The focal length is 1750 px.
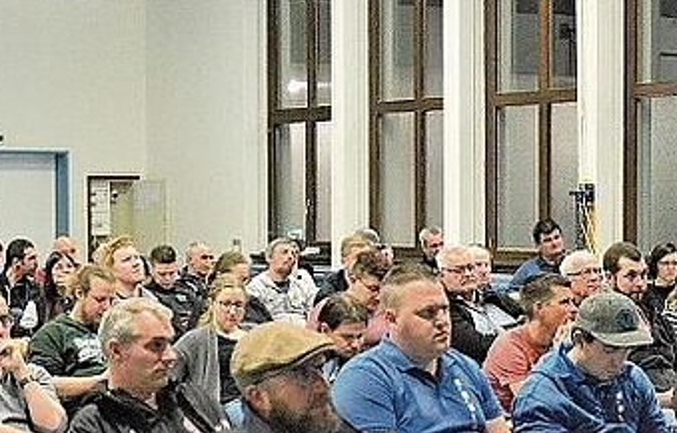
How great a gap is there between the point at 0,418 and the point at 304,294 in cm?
588

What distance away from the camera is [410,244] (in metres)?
15.2

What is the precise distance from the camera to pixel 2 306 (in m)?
5.57

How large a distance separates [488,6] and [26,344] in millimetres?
8187

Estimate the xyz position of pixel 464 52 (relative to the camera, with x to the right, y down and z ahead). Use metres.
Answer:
(1.02, -1.32, 14.27)

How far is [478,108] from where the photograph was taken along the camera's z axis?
566 inches

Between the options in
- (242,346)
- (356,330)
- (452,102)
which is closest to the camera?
(242,346)

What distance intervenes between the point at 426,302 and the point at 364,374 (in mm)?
262

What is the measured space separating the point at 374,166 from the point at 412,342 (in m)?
10.6

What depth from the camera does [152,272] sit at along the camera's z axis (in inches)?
430

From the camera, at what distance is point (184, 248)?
17149mm

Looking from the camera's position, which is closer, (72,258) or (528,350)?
(528,350)

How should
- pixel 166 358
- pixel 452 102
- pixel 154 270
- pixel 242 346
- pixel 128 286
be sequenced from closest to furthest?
pixel 242 346, pixel 166 358, pixel 128 286, pixel 154 270, pixel 452 102

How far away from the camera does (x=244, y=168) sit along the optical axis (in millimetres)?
16424

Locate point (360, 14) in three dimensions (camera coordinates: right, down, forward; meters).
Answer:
(0.19, -1.77, 15.43)

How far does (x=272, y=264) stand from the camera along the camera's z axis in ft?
37.0

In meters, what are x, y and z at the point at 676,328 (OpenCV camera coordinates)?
(1.76, 0.58, 9.22)

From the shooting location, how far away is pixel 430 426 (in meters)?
4.88

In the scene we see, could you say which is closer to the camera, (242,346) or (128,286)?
(242,346)

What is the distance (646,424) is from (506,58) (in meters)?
9.21

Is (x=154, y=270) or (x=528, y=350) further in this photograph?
(x=154, y=270)

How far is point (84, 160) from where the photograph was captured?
56.2 ft

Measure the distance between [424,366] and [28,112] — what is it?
12293 mm
